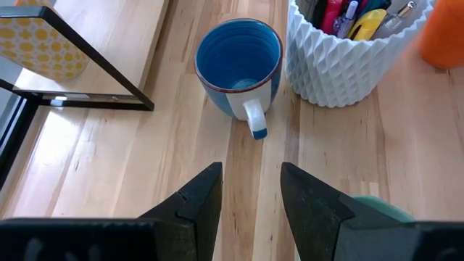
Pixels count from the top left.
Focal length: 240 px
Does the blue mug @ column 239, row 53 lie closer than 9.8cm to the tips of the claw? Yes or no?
no
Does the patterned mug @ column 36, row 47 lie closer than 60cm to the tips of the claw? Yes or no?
yes
